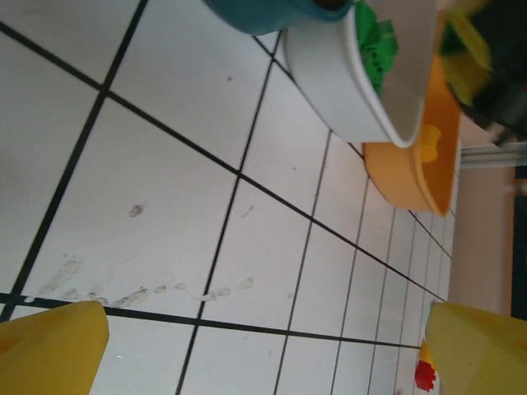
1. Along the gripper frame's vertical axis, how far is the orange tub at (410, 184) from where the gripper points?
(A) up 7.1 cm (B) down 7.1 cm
B
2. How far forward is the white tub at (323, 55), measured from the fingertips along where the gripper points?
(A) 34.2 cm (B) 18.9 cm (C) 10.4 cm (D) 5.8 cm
B
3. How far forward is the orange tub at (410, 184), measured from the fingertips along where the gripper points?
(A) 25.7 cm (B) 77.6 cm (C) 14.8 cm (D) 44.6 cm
A
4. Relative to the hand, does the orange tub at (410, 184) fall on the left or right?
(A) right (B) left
A
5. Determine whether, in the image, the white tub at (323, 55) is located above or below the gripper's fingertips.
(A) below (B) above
B
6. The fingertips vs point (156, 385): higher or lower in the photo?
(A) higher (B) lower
A
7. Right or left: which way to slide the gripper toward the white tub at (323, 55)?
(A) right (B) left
A
